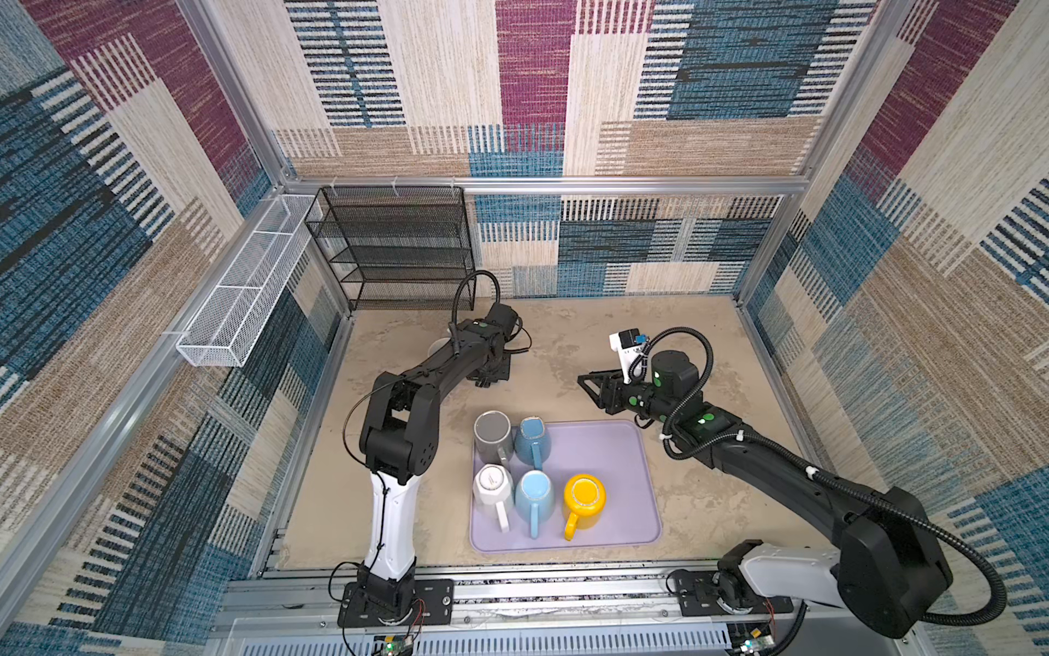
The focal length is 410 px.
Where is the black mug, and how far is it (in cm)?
(511, 330), 84.7 cm
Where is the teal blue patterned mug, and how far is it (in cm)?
(532, 444), 84.8 cm
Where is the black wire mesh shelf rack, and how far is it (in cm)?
(389, 247), 112.2 cm
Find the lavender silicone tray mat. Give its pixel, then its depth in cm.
(597, 488), 78.3 cm
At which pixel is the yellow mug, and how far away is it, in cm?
(585, 496), 77.1 cm
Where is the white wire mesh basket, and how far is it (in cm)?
(231, 318), 73.3 cm
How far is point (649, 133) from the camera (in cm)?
89.8
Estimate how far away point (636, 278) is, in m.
1.23
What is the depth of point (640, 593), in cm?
76.8
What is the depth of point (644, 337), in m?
0.71
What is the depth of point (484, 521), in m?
0.82
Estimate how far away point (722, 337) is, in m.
1.15
